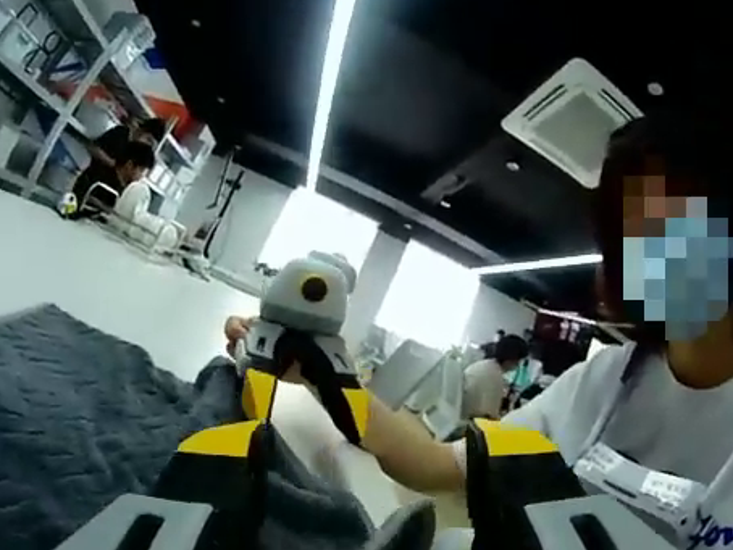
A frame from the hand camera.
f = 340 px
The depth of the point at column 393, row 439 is 0.38 metres.
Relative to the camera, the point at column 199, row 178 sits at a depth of 5.31 metres.
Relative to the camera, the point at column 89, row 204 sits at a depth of 1.05 metres.
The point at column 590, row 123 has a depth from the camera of 1.57 metres.
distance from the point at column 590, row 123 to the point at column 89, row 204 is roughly 2.61 metres
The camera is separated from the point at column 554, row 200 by 3.36 metres.
